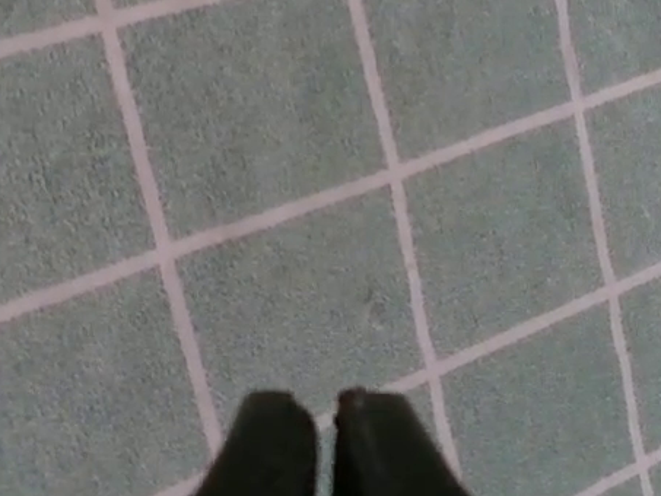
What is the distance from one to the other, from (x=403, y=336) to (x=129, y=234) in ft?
0.196

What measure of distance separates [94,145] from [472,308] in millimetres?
84

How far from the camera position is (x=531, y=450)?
26.8cm

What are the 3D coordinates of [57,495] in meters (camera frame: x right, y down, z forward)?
(-0.044, 0.040, 0.214)

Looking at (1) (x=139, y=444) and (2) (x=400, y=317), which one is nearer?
(1) (x=139, y=444)

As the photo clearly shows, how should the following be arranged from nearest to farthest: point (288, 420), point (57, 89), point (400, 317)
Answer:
point (288, 420) → point (57, 89) → point (400, 317)

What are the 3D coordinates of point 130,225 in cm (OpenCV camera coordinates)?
(-3.3, -0.4, 21.6)

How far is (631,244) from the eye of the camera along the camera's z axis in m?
0.277

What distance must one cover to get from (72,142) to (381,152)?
0.196 feet

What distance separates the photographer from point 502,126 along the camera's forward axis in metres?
0.256

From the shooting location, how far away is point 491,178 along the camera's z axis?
0.838ft

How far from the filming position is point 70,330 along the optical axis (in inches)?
8.34

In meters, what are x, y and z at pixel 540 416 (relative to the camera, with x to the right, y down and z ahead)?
(0.042, 0.034, 0.269)

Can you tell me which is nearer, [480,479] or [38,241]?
[38,241]

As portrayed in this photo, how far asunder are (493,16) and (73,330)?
0.101m

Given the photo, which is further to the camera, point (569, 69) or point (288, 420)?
point (569, 69)

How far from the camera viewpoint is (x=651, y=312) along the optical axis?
0.283 meters

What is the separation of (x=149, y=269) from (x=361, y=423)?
11.5 cm

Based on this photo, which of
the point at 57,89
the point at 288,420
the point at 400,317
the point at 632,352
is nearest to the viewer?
the point at 288,420

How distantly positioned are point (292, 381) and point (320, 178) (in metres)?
0.036

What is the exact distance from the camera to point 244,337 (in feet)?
0.753

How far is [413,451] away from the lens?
104mm

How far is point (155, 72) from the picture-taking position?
0.215 meters
